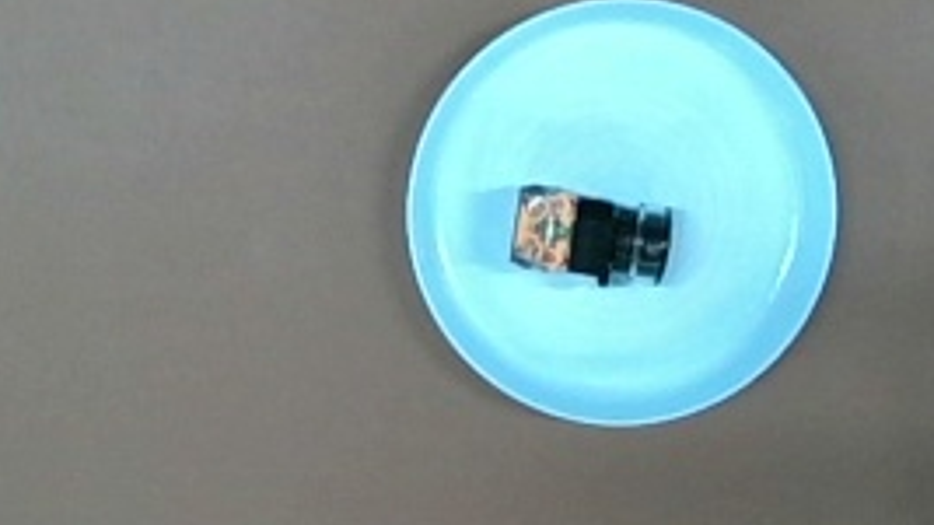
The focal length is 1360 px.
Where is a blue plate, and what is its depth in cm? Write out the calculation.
Pixel: (627, 99)
Edge pixels: (470, 365), (774, 61)
Apparent size = √((774 − 470)² + (365 − 61)²) = 430 px
Physical size ≈ 18.7 cm
Distance = focal length × physical size / apparent size = 1360 × 18.7 / 430 = 59.1 cm
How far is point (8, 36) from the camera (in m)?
0.601
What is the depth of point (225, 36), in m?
0.601
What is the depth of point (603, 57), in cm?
59.6
